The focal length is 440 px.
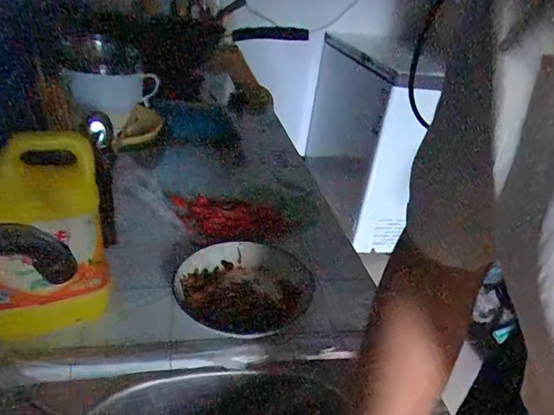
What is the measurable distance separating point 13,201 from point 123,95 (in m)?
0.33

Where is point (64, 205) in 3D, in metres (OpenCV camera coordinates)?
(-0.242, -0.002, 0.499)

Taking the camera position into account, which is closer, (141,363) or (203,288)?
(141,363)

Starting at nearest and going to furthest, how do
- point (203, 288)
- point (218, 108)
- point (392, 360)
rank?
point (392, 360) < point (203, 288) < point (218, 108)

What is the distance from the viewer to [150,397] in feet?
1.50

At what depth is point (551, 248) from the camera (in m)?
0.21

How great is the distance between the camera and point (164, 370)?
1.537ft

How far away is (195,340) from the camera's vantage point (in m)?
0.50

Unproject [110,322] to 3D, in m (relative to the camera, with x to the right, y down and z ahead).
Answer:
(-0.196, 0.135, 0.513)

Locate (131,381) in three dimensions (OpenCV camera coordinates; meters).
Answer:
(-0.151, 0.181, 0.454)

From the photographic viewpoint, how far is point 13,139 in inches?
15.75

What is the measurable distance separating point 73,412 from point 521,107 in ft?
1.50

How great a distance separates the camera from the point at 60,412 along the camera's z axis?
1.386 feet

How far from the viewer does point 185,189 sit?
0.72 metres

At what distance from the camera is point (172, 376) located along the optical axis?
46.7 cm

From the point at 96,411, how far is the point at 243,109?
1.319ft

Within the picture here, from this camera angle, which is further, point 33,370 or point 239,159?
point 239,159

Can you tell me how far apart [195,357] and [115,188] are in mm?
283

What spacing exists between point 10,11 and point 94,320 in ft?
1.08

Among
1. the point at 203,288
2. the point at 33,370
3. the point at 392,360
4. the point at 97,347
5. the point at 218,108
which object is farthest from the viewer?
the point at 218,108

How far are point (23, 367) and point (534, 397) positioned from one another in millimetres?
444

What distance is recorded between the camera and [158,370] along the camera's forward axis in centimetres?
46.7

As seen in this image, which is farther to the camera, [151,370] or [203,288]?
[203,288]
